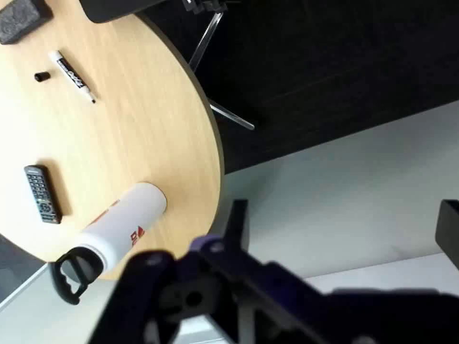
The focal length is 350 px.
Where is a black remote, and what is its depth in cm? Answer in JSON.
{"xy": [36, 171], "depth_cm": 81.9}
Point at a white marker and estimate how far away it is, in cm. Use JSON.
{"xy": [57, 59], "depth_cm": 68.8}
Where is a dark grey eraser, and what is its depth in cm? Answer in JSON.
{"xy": [19, 18], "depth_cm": 64.9}
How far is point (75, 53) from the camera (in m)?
0.679
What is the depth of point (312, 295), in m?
0.087
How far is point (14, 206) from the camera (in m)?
0.901
